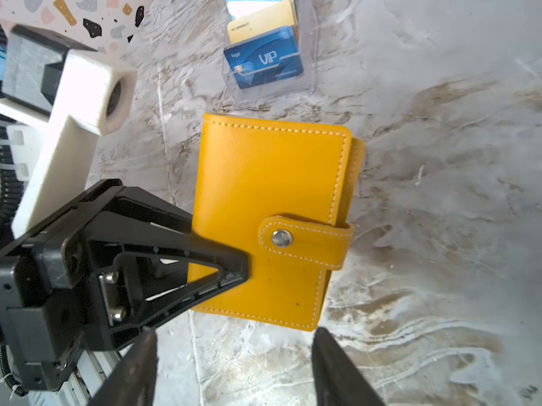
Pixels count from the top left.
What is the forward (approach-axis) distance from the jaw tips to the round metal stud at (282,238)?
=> 0.05 m
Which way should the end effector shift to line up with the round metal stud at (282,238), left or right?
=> Right
